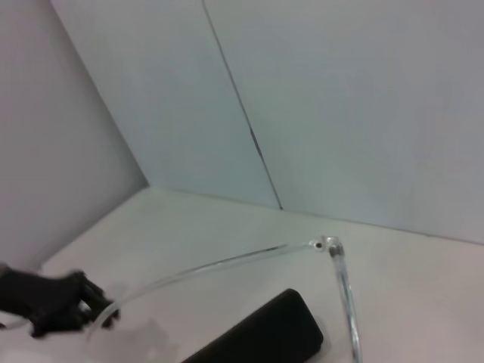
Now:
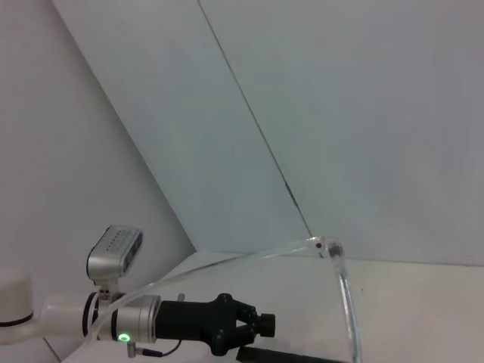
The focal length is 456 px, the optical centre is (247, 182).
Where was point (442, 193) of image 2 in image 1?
[418, 162]
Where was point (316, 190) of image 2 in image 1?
[283, 142]
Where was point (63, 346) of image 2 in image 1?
hidden
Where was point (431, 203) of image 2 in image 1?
[404, 170]
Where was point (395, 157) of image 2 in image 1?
[374, 119]
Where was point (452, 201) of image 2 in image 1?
[427, 171]
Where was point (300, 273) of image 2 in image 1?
[258, 224]
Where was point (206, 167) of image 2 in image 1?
[162, 101]
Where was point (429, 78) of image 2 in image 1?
[428, 37]
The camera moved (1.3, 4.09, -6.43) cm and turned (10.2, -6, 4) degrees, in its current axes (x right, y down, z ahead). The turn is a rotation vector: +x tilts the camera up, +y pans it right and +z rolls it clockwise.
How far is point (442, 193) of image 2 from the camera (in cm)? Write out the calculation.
Match in image 1: (418, 162)
Lens distortion: small
Without the rotation = (418, 162) rotated by (-10.2, 6, -4) degrees = (477, 230)
Disparity in y = 230 - 193 = 37 px
Pixels from centre = 230 - 182 = 48 px
Depth = (focal length * move down - pixels from centre * move ahead) / disparity = (456 * 4.09 - 48 * (-6.43)) / 37 = (1865.04 - (-308.64)) / 37 = 2173.68 / 37 = 58.7 cm
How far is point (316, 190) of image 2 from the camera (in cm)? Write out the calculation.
Match in image 1: (283, 142)
Lens distortion: small
Without the rotation = (283, 142) rotated by (-10.2, 6, -4) degrees = (332, 219)
Disparity in y = 219 - 190 = 29 px
Pixels from centre = 219 - 182 = 37 px
Depth = (focal length * move down - pixels from centre * move ahead) / disparity = (456 * 4.09 - 37 * (-6.43)) / 29 = (1865.04 - (-237.91)) / 29 = 2102.95 / 29 = 72.5 cm
